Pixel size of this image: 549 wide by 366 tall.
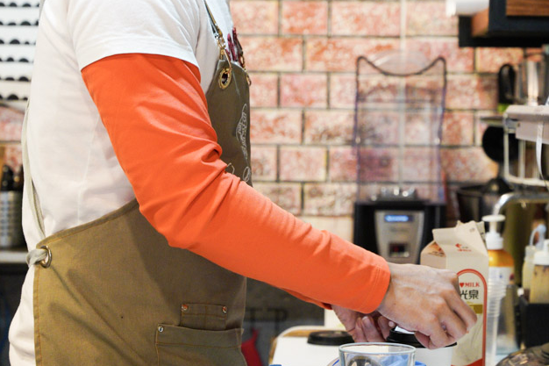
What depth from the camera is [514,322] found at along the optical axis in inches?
92.3

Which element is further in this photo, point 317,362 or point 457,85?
point 457,85

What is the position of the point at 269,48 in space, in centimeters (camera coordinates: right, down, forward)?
(-2, -49, 346)

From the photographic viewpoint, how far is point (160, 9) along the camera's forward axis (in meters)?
1.24

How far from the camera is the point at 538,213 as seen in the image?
2533mm

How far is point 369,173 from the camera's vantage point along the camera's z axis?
3391mm

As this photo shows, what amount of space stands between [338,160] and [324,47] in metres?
0.41

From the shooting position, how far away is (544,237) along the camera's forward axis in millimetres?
2438

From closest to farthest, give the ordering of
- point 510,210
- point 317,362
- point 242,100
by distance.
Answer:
point 242,100, point 317,362, point 510,210

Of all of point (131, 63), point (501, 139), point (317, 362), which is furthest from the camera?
point (501, 139)

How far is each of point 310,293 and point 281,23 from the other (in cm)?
232

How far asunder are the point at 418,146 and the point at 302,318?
0.74 metres

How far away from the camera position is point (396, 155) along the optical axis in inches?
132

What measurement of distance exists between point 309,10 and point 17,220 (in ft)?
4.16

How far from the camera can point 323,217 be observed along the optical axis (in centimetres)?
349

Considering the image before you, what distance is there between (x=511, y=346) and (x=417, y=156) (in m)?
1.21

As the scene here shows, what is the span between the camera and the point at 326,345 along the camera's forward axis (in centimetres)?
218

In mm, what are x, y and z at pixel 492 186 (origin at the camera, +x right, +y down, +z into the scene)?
(683, 12, 2957)

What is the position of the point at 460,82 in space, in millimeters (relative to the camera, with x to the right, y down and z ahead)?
(674, -364, 3399)

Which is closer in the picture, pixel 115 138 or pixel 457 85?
pixel 115 138

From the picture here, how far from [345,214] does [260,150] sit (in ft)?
1.28

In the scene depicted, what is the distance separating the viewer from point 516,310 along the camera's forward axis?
2.22 meters

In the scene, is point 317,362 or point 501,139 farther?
point 501,139
